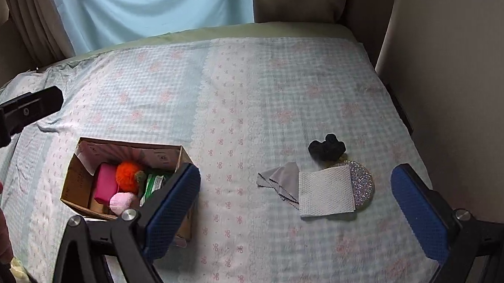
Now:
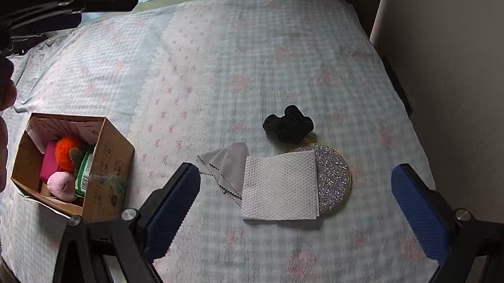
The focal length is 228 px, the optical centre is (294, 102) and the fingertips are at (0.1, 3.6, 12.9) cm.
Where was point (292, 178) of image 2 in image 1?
[334, 186]
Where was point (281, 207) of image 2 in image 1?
[327, 207]
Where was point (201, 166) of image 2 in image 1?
[262, 181]
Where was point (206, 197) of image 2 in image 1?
[269, 203]
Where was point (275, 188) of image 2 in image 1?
[322, 193]
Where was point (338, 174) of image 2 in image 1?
[365, 180]
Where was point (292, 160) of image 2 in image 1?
[333, 172]
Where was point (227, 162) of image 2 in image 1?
[284, 177]
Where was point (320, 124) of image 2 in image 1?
[349, 146]
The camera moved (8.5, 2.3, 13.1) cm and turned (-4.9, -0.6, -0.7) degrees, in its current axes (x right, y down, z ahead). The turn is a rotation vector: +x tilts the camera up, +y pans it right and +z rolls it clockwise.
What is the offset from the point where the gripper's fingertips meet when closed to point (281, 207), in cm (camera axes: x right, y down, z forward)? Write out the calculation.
Same point in image 1: (327, 207)
Lens distortion: too large to triangulate
Estimated depth: about 28.3 cm
Right of the camera: about -1.9 cm
Down from the camera: about 14.3 cm
Offset = (right, down, depth) - fingertips = (-1.9, 14.3, 28.3) - (0.1, 3.6, 12.9) = (-2.0, 10.7, 15.4) cm
Between the fingers? no
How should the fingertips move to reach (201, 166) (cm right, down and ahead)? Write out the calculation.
Same point in image 1: (262, 181)
Lens distortion: too large to triangulate
Estimated depth: about 33.0 cm
Right of the camera: about -14.9 cm
Down from the camera: about 10.3 cm
Offset = (right, down, depth) - fingertips = (-14.9, 10.3, 33.0) - (0.1, 3.6, 12.9) = (-15.0, 6.7, 20.1) cm
Between the fingers? no
